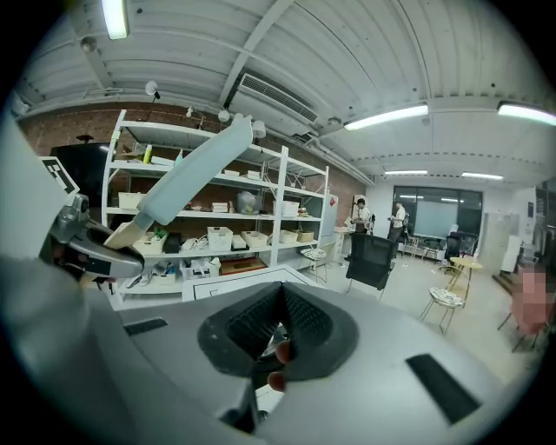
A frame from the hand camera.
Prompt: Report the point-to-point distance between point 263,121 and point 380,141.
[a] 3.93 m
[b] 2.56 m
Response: [b]

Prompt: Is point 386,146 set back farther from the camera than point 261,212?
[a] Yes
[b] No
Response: [a]

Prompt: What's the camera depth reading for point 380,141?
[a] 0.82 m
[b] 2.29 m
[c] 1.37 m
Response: [b]

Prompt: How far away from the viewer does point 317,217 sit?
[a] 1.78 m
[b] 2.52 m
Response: [b]

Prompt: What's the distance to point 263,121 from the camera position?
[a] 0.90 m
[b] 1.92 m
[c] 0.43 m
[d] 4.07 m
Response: [b]

